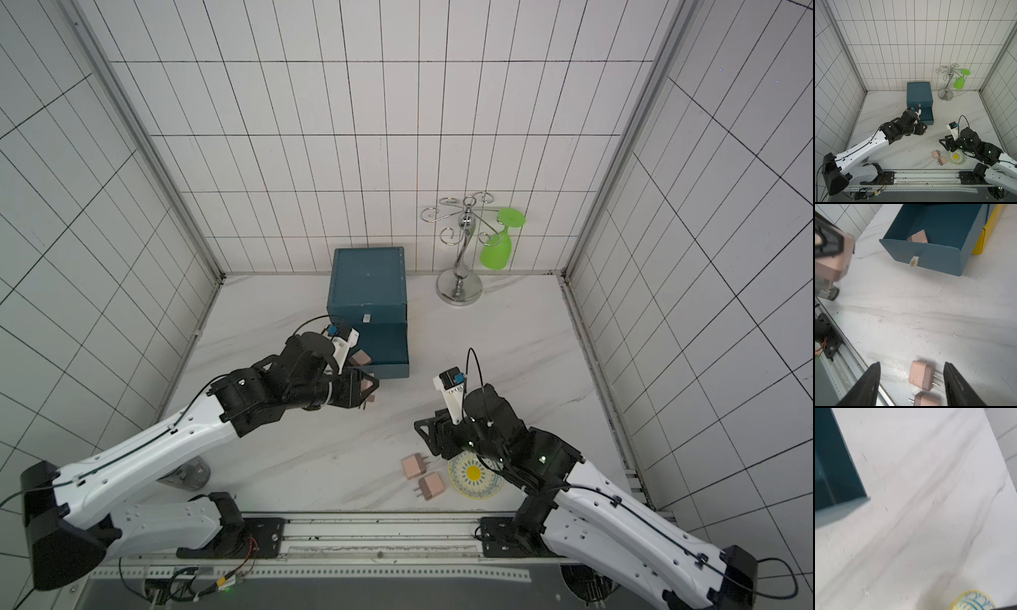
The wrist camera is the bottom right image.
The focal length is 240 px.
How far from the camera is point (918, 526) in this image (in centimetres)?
40.7

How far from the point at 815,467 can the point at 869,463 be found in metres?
0.098

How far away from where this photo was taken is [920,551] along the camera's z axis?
1.293 feet

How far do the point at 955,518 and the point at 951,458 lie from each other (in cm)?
11.9

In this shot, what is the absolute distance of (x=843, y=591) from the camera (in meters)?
0.292

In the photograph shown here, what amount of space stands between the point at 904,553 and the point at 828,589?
0.133 metres

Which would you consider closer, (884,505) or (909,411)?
(884,505)

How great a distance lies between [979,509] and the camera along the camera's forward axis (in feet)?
1.723

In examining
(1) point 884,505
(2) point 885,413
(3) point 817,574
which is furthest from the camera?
(2) point 885,413

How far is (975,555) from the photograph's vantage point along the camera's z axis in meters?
0.477

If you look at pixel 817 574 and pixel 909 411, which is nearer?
pixel 817 574

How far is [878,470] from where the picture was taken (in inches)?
15.17

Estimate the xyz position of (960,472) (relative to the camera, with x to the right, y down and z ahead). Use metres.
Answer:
(0.085, -0.066, 0.520)

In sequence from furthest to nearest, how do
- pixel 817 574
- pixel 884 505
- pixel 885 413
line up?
1. pixel 885 413
2. pixel 884 505
3. pixel 817 574

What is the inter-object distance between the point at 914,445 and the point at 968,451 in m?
0.151

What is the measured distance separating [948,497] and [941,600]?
180 millimetres

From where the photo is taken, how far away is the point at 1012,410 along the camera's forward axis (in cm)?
68.4

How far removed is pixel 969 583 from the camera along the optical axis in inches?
17.54

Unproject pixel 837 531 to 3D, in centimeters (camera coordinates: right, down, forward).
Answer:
(-10.6, 2.9, 30.9)

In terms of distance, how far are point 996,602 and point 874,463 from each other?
33.6cm

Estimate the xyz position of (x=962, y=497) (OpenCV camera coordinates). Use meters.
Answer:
(0.087, -0.019, 0.502)

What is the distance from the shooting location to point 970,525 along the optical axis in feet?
1.615
